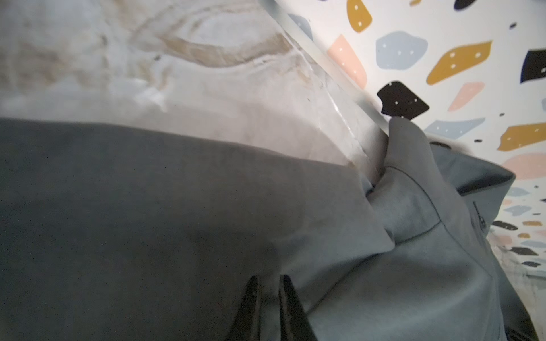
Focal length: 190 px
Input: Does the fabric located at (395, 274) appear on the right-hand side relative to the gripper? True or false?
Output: true
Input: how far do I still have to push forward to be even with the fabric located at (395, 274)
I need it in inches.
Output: 0.8 inches
